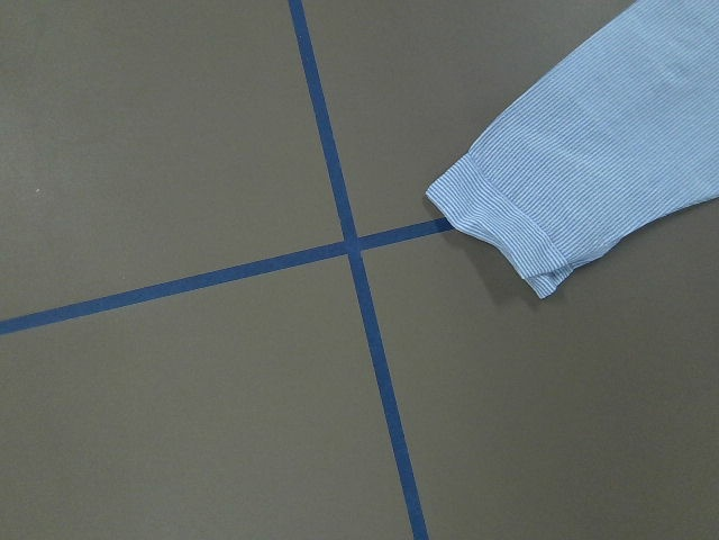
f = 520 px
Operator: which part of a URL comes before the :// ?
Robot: The scheme, e.g. https
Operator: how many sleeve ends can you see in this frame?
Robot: Just one
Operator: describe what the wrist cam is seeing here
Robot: A light blue, finely striped sleeve with a cuff at its end reaches in from the upper right. It lies on a plain grey-brown surface marked with two blue lines that cross near the middle.
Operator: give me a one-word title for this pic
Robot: Sleeve
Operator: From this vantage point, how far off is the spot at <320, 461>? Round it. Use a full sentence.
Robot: Looking through the camera, the spot at <320, 461> is about 37 cm away.
